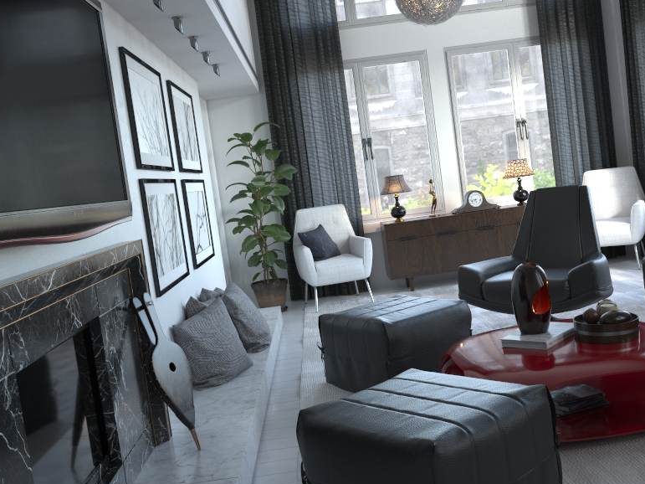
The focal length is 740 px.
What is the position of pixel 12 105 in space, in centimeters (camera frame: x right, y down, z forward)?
(-67, -30, 163)

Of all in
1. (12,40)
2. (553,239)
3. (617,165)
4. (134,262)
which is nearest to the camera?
(12,40)

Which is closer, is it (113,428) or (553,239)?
(113,428)

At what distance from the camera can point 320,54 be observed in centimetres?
649

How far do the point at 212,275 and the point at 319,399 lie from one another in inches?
65.7

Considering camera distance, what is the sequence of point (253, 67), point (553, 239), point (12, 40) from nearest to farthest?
1. point (12, 40)
2. point (553, 239)
3. point (253, 67)

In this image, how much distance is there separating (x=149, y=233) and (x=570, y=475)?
6.38ft

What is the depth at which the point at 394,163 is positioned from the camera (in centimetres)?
675

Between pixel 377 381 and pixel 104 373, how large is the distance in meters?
1.48

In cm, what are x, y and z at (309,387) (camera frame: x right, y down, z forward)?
(-7, 73, 376)

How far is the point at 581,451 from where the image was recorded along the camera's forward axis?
2550mm

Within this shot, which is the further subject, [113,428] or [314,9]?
[314,9]

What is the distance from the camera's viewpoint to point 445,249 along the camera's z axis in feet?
20.7

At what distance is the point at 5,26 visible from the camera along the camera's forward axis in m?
1.65

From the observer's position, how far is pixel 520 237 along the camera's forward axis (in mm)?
4632

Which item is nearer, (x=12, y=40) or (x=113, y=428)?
(x=12, y=40)

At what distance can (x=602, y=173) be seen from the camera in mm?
6457

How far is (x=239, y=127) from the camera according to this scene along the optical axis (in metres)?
6.68

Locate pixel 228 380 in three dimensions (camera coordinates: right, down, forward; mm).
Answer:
(-448, 664, 3571)

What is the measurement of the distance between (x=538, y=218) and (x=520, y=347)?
1.91 meters

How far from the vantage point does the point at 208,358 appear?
3521 millimetres

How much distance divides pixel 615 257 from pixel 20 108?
6.01 metres

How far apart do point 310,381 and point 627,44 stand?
4.36 m
